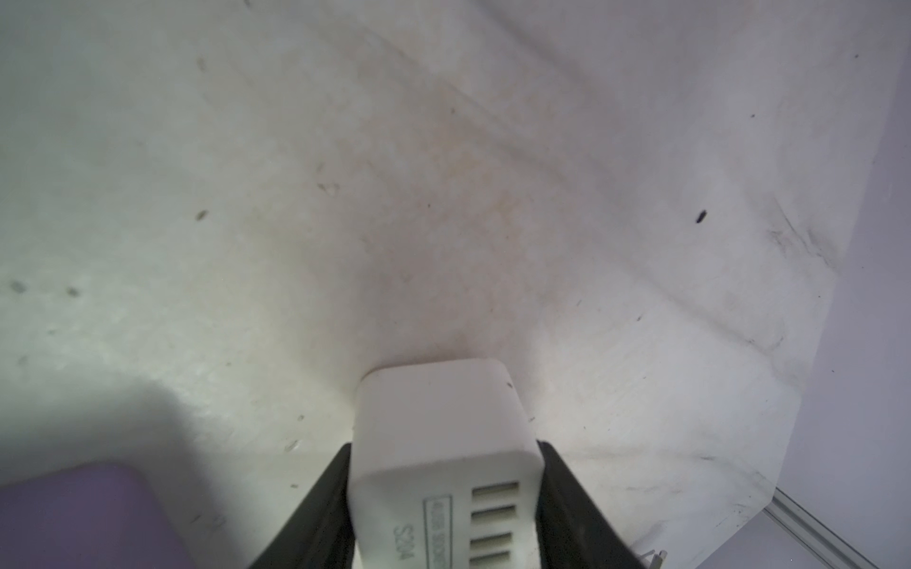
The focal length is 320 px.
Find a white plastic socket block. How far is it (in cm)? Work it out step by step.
Location: (447, 463)
Opposite edges: (350, 463), (543, 463)
Size in the image = 543 - 350 = 193 px
Actual size ≈ 4.6 cm
Depth = focal length · actual size / size in the image = 320 · 4.6 / 193 = 7.6 cm
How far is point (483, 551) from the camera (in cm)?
8.5
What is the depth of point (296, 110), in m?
0.065
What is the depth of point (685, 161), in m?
0.114
